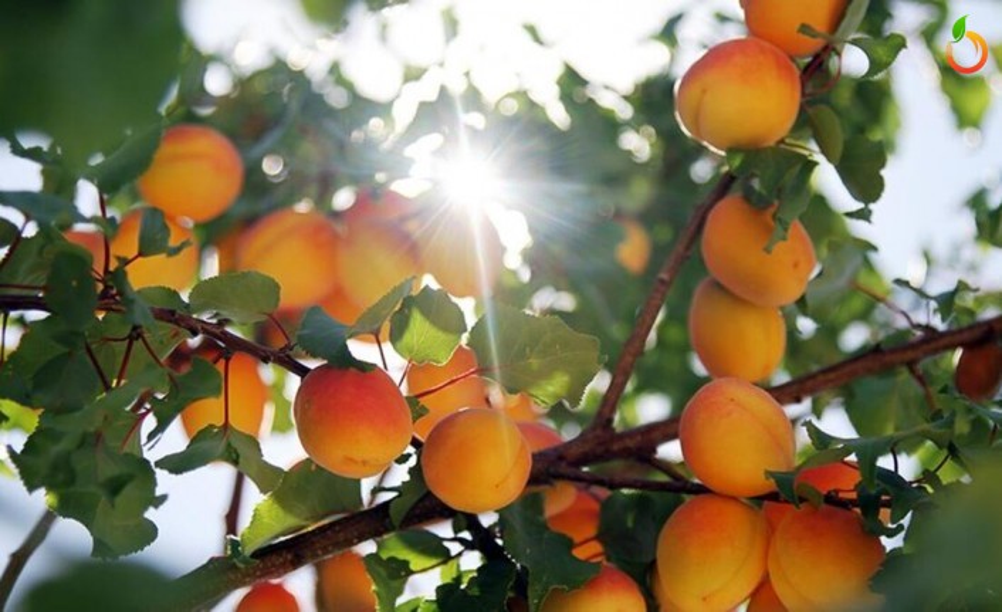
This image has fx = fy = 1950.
To grasp the apricot at (740, 95), what opening width is needed? -> 42 mm.
Depth reading at the apricot at (740, 95)? -> 739 mm.
What's the straight distance from the apricot at (740, 95) over to the green leaf at (535, 355)? -> 137 mm.
At what distance from the camera does the green leaf at (535, 355) appear? -> 680 mm.
